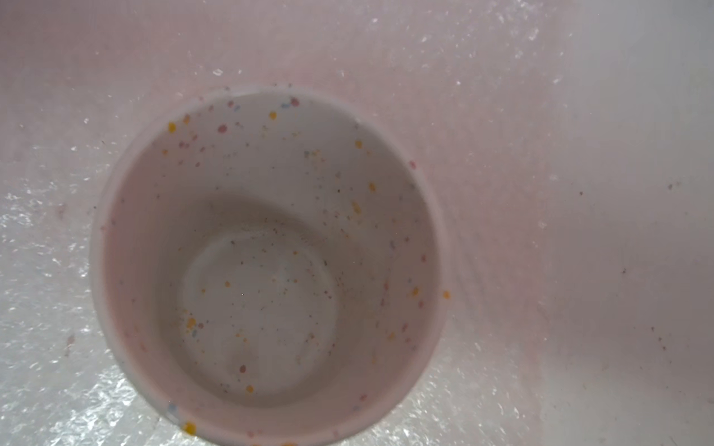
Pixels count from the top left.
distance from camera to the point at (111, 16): 0.19 metres
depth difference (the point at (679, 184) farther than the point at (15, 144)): 0.10 metres
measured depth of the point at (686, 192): 0.26 metres
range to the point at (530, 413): 0.22 metres
